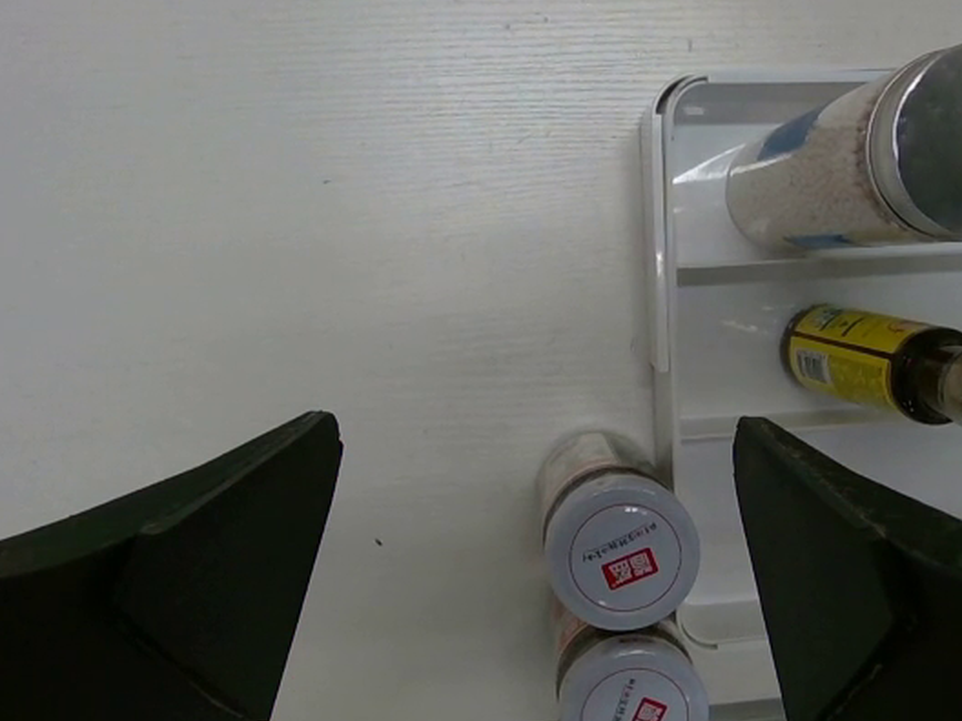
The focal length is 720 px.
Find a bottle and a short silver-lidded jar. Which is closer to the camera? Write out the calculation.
Bottle: pixel (926, 372), depth ≈ 25.0 cm
Short silver-lidded jar: pixel (946, 148), depth ≈ 20.7 cm
Compare the depths: 20.7 < 25.0
Closer to the camera: short silver-lidded jar
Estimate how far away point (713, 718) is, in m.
0.395
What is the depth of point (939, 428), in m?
0.377
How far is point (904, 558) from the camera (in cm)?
7.6
